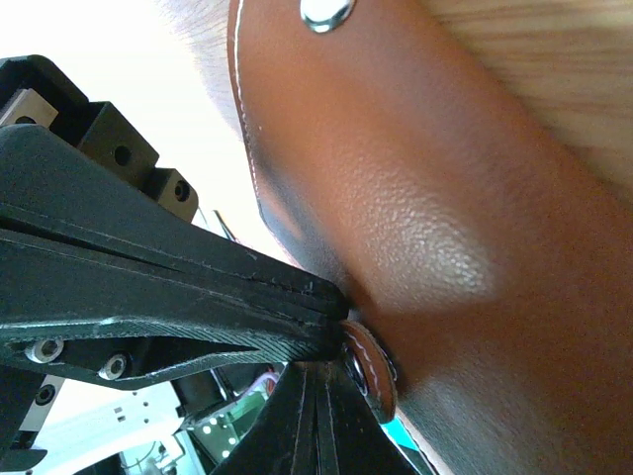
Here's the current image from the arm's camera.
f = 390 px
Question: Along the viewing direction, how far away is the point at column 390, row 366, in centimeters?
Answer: Approximately 8 cm.

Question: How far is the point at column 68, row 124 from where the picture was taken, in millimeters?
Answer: Approximately 115 mm.

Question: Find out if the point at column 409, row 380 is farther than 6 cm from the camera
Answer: Yes.

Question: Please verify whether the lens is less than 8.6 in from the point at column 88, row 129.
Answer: Yes.

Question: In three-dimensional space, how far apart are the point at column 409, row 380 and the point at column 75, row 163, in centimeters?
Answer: Approximately 8 cm.

